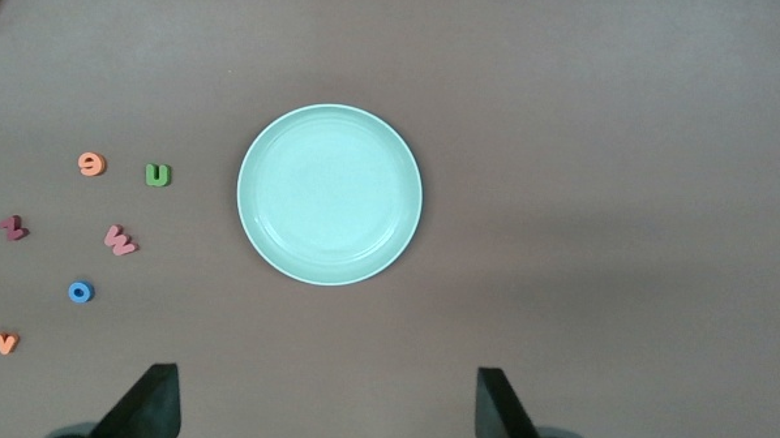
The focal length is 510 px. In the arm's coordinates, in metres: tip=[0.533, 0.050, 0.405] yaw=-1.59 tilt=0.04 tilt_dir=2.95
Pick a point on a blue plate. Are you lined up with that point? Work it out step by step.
Blue plate: at (329, 179)
Going straight down, the gripper lands at: (355, 192)
Error right in the picture ≈ -0.028 m
Error up in the picture ≈ 0.015 m
Picture right, in the arm's axes = (cos(yaw), sin(yaw)) = (cos(-1.59), sin(-1.59)) = (-0.019, -1.000)
Picture up, in the arm's axes = (-sin(yaw), cos(yaw)) = (1.000, -0.019)
Move = error right × picture right + error up × picture up = -0.028 × (-0.019, -1.000) + 0.015 × (1.000, -0.019) = (0.016, 0.028) m
New position = tip + move = (0.533, 0.050) + (0.016, 0.028) = (0.549, 0.078) m
Distance to move = √(0.016² + 0.028²) = 0.032 m
Lined up (within 0.02 m)? 0.032 ≥ 0.02, so no
